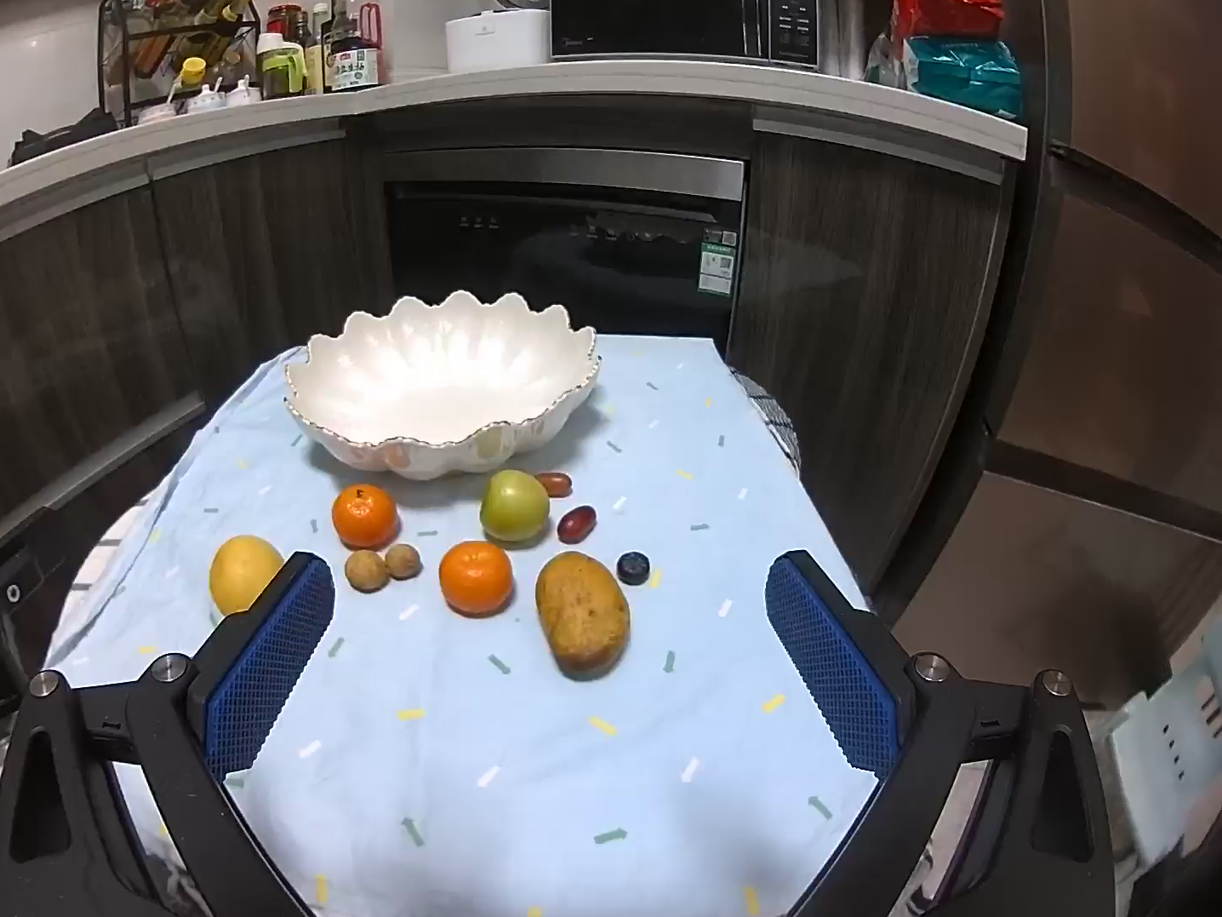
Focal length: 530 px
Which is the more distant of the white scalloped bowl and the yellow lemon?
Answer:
white scalloped bowl
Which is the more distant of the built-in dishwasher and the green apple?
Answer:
built-in dishwasher
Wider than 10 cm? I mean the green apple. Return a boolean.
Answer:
False
